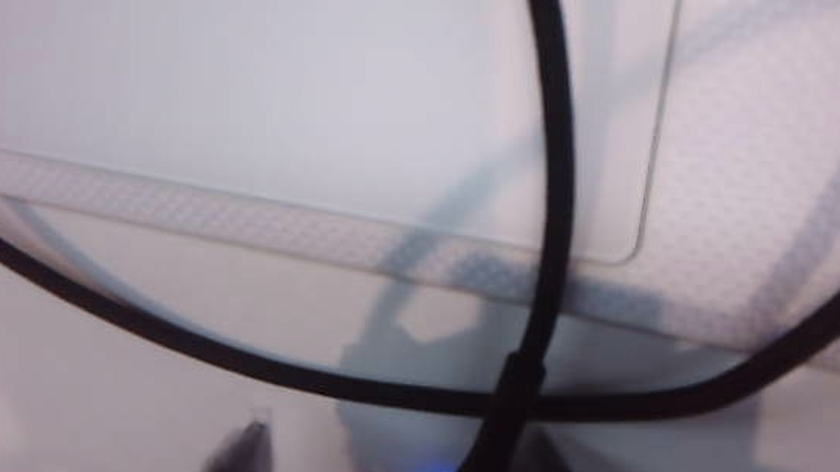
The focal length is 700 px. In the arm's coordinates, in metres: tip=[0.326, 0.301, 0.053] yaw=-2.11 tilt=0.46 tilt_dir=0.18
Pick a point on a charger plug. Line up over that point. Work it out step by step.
Charger plug: at (491, 463)
Spot straight below the gripper: (427, 389)
Gap right in the picture ~ 0.012 m
Gap up in the picture ~ -0.004 m
Picture right, in the arm's axes = (cos(yaw), sin(yaw)) = (cos(-2.11), sin(-2.11)) = (-0.513, -0.858)
Picture up, in the arm's axes = (-sin(yaw), cos(yaw)) = (0.858, -0.513)
Move = gap right * picture right + gap up * picture up = 0.012 * (-0.513, -0.858) + (-0.004) * (0.858, -0.513) = (-0.010, -0.008) m
New position = tip + move = (0.326, 0.301) + (-0.010, -0.008) = (0.316, 0.293) m
Distance to move = sqrt((-0.010)**2 + (-0.008)**2) = 0.013 m
Already lined up (within 0.02 m)? 0.013 < 0.02, so yes
